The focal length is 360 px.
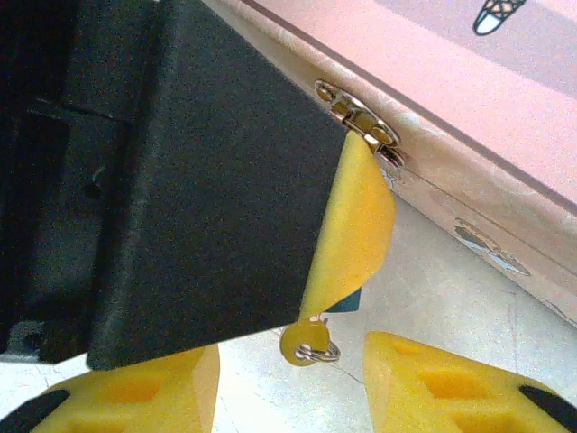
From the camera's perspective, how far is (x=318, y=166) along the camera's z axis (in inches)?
2.36

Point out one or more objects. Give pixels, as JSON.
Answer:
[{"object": "padlock", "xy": [354, 304]}, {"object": "key", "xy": [311, 343]}]

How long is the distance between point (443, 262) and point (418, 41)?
3.78 inches

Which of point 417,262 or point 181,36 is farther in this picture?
point 417,262

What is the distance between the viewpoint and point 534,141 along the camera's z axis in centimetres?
6.1

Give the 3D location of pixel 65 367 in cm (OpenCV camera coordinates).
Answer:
(-11.4, 7.8, 18.3)

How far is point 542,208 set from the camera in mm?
61

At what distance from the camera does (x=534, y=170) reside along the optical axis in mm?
60

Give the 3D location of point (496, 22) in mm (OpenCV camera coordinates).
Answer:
(39, -36, 65)

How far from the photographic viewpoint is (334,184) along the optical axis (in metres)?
0.06

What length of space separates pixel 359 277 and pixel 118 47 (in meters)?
0.06

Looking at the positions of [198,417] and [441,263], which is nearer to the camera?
[198,417]

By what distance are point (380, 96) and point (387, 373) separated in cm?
5.5

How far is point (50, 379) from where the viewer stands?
0.18 metres

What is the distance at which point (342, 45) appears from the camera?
7.3cm

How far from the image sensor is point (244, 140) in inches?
2.12

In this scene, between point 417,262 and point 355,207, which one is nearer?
point 355,207

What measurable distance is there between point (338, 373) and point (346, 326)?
0.065 feet
